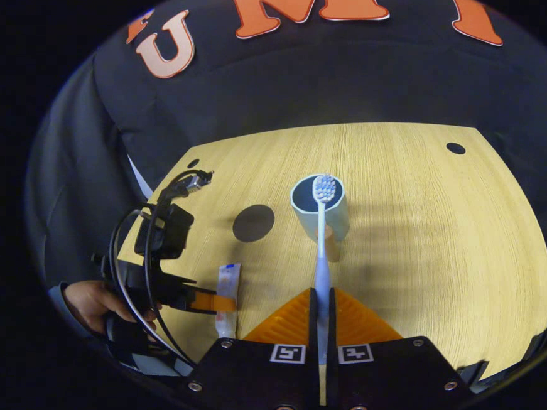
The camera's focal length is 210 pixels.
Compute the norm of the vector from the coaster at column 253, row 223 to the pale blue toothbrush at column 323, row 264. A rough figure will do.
Somewhere around 27 centimetres.

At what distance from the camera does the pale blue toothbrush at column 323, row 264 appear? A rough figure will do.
The pale blue toothbrush at column 323, row 264 sits about 14 centimetres away.

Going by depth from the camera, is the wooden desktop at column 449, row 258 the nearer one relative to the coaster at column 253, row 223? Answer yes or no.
Yes.

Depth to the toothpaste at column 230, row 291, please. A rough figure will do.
Approximately 30 centimetres.

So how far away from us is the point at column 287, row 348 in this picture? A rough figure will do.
7 centimetres or so.

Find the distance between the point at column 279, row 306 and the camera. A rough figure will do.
Estimated at 27 centimetres.

